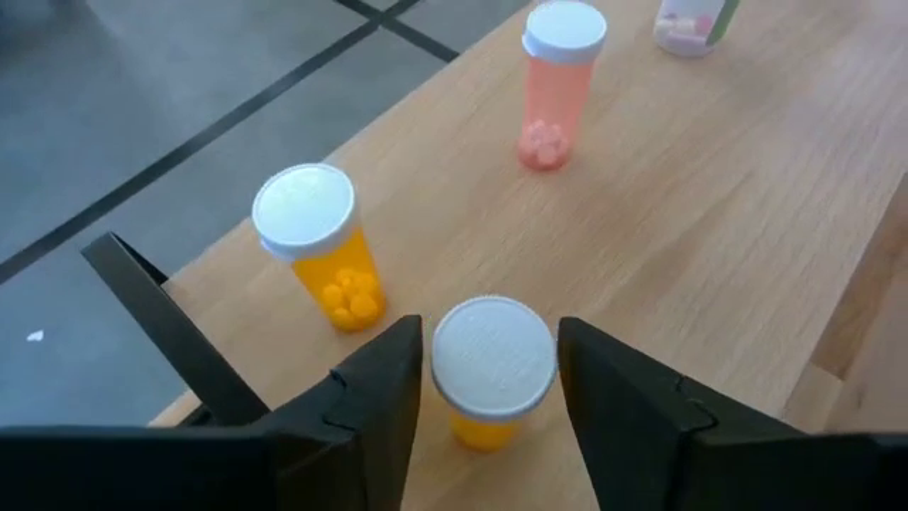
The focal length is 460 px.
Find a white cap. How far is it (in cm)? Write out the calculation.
Position in the image: (493, 342)
Opposite edges: (493, 295), (493, 419)
Size in pixels = 419 - 295 = 124 px
True size ≈ 2.5 cm
Depth = focal length * true size / size in pixels = 460 * 2.5 / 124 = 9.3 cm
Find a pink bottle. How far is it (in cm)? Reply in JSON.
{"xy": [565, 23], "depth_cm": 15.1}
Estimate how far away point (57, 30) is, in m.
1.851
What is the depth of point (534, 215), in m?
0.184
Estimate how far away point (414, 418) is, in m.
0.094
